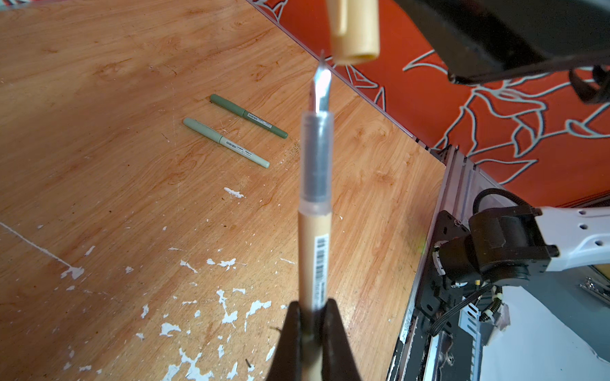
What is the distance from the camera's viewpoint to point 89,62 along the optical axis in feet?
1.115

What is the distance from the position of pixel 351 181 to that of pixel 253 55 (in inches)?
12.47

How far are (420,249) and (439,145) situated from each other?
1.079 ft

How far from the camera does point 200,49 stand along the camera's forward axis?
0.427m

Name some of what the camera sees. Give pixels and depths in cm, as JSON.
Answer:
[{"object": "pale green pen", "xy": [225, 142], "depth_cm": 34.9}, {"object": "dark green pen", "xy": [248, 116], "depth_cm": 38.6}, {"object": "beige pen", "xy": [315, 247], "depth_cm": 7.8}]

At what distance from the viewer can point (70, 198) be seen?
10.36 inches

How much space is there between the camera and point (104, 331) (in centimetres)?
22.8

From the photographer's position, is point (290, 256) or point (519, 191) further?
point (519, 191)

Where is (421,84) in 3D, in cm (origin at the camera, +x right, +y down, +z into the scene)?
(27.6, -23.7, 53.5)

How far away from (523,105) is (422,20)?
1.856 ft

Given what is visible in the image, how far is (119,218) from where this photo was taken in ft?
0.889

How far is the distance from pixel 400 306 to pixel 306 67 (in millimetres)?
472

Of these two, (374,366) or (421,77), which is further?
(421,77)

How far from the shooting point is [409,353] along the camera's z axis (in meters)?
0.321

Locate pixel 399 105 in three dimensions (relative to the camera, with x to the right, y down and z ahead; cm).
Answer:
(24.7, -20.9, 59.3)

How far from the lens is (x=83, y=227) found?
0.256 m

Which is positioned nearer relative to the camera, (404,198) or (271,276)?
(271,276)

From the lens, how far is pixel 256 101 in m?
0.418
